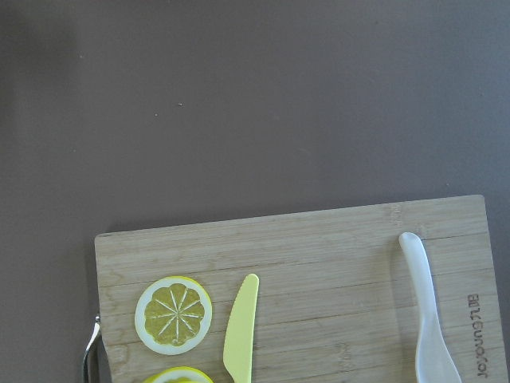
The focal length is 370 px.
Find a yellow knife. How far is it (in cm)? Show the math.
Position in the image: (237, 347)
Edges: (227, 326), (253, 329)
Apparent span = sqrt((253 - 227)**2 + (329 - 326)**2) = 26 px
True span ~ 2.0 cm
Distance = focal length * true span / apparent span = 370 * 2.0 / 26 = 28.5 cm
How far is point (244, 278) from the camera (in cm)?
29.7
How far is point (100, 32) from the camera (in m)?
0.32
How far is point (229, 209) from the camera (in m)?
0.32
